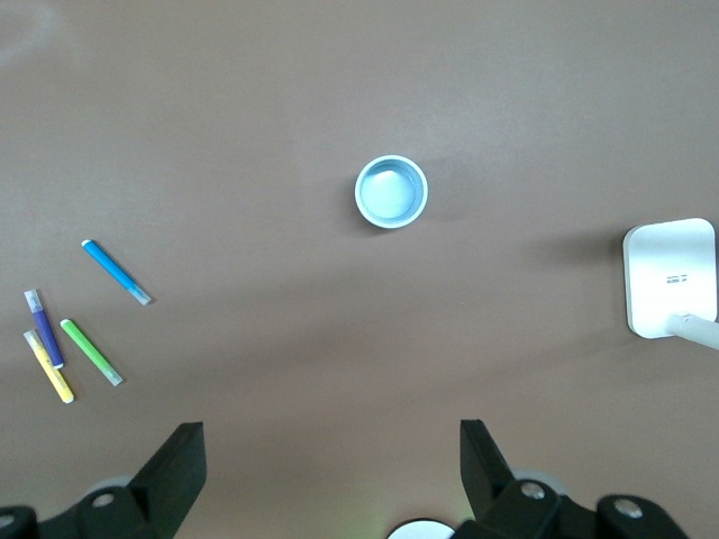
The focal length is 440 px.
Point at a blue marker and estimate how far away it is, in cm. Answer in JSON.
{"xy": [93, 249], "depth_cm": 65.7}
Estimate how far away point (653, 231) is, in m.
0.612
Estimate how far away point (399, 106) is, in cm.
61.4
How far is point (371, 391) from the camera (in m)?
0.688
